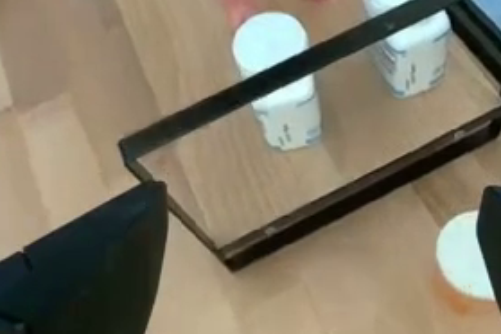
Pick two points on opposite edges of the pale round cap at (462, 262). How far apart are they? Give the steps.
Actual size ≈ 4.0 cm
Endpoints: (453, 218), (469, 297)
Size in the image = √((469 − 453)² + (297 − 218)²) = 81 px
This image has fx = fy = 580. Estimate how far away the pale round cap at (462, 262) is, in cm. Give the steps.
Depth = focal length × actual size ÷ size in the image = 580 × 4.0 ÷ 81 = 28.6 cm
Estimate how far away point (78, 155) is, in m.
0.447
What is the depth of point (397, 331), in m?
0.347
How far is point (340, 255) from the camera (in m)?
0.374
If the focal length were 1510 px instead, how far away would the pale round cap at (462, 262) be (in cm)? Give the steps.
Depth = focal length × actual size ÷ size in the image = 1510 × 4.0 ÷ 81 = 74.6 cm
